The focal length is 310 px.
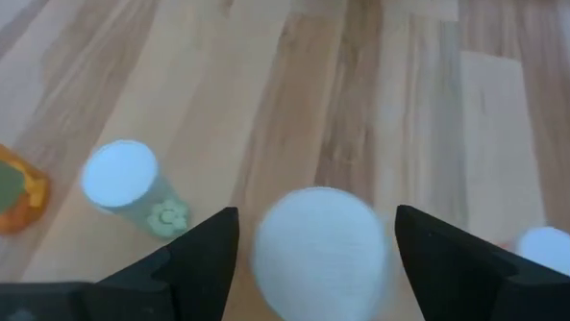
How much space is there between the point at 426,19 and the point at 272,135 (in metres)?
0.162

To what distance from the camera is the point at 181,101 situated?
0.198m

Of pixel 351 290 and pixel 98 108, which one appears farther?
pixel 98 108

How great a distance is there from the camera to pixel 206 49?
0.720 ft

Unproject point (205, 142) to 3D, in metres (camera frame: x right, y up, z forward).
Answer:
(-0.048, 0.011, 0.186)

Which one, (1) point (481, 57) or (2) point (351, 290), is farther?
(1) point (481, 57)

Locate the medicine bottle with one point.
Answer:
(322,257)

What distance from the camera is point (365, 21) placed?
0.242m

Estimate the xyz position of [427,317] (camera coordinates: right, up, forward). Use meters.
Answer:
(0.039, -0.043, 0.084)

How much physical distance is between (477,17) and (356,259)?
253 mm

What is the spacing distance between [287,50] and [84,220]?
16.7 cm

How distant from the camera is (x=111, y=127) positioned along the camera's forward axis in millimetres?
187

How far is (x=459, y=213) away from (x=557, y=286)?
134mm

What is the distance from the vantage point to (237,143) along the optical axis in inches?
7.38

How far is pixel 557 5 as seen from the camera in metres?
0.265

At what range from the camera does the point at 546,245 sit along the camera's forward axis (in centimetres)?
10.4

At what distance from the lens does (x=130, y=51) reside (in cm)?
21.4
